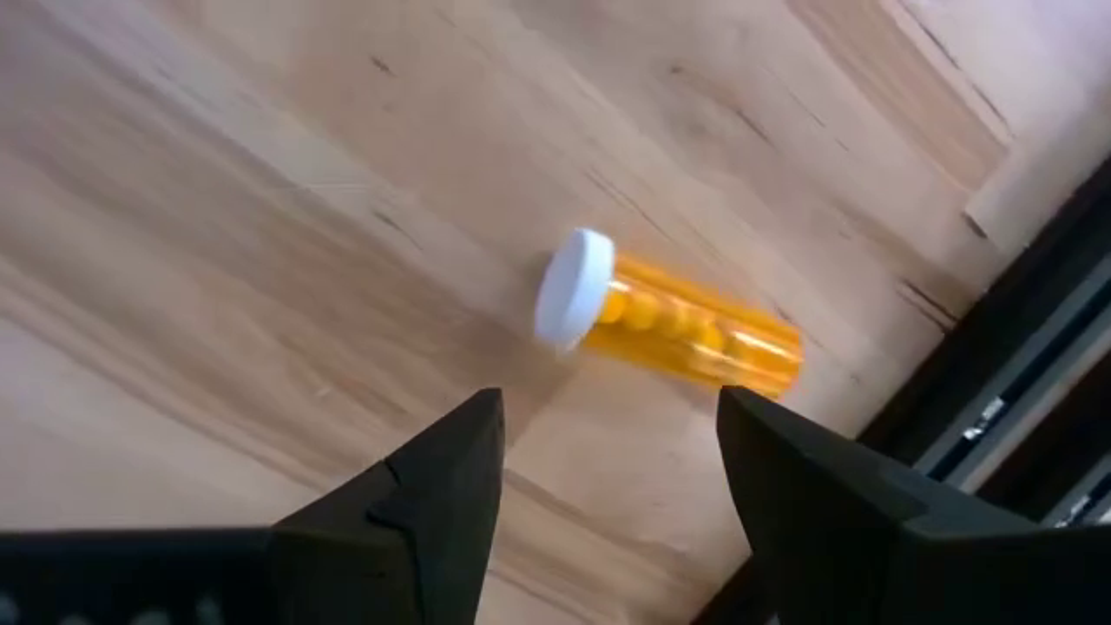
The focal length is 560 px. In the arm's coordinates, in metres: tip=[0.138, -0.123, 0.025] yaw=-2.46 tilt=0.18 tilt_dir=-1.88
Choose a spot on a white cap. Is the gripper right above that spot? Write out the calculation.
White cap: at (573, 285)
Spot straight below the gripper: (595, 361)
Error right in the image ≈ -0.007 m
Error up in the image ≈ 0.021 m
Image right, in the arm's axes = (cos(yaw), sin(yaw)) = (cos(-2.46), sin(-2.46)) = (-0.777, -0.630)
Image up, in the arm's axes = (-sin(yaw), cos(yaw)) = (0.630, -0.777)
Move = error right × image right + error up × image up = -0.007 × (-0.777, -0.630) + 0.021 × (0.630, -0.777) = (0.019, -0.012) m
New position = tip + move = (0.138, -0.123) + (0.019, -0.012) = (0.157, -0.135) m
Length of the move = √(0.019² + (-0.012)²) = 0.022 m
Lined up (within 0.02 m)? 0.022 ≥ 0.02, so no
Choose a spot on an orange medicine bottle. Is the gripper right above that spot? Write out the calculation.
Orange medicine bottle: at (684, 334)
Spot straight below the gripper: (595, 361)
Error right in the image ≈ 0.021 m
Error up in the image ≈ 0.006 m
Image right, in the arm's axes = (cos(yaw), sin(yaw)) = (cos(-2.46), sin(-2.46)) = (-0.777, -0.630)
Image up, in the arm's axes = (-sin(yaw), cos(yaw)) = (0.630, -0.777)
Move = error right × image right + error up × image up = 0.021 × (-0.777, -0.630) + 0.006 × (0.630, -0.777) = (-0.013, -0.018) m
New position = tip + move = (0.138, -0.123) + (-0.013, -0.018) = (0.125, -0.141) m
Length of the move = √((-0.013)² + (-0.018)²) = 0.022 m
Lined up (within 0.02 m)? 0.022 ≥ 0.02, so no
